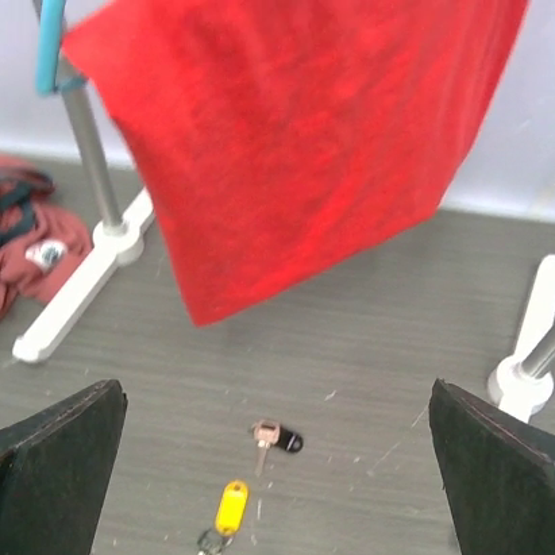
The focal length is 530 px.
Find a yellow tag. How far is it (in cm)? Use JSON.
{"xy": [232, 503], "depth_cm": 48.1}
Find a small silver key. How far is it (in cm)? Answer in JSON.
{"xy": [212, 543], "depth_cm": 46.2}
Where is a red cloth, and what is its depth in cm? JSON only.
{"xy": [296, 131], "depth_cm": 34.1}
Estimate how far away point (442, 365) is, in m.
0.57
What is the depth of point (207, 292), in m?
0.41
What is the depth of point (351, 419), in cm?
53.3
